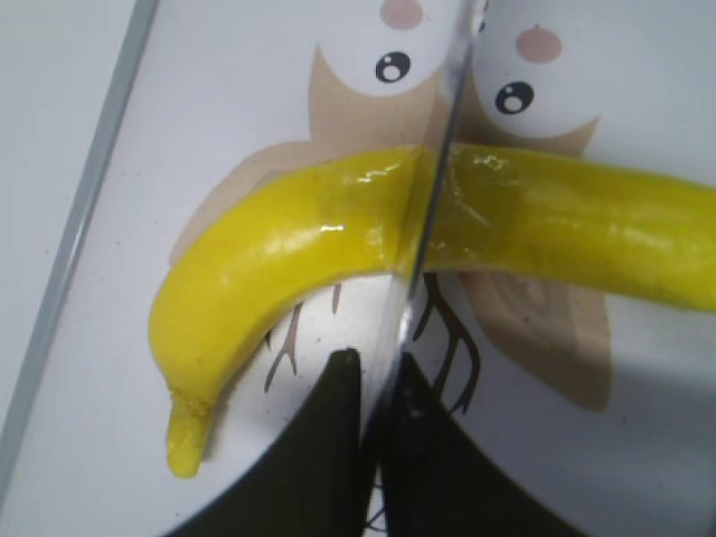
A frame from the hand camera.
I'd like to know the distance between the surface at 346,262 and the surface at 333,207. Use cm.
1.4 cm
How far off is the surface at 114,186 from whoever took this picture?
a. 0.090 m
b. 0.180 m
b
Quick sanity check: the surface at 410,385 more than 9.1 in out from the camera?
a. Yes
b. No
b
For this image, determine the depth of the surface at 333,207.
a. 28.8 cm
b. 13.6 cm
b
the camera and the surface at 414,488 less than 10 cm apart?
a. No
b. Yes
b
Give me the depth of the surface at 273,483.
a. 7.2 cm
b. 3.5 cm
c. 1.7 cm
a
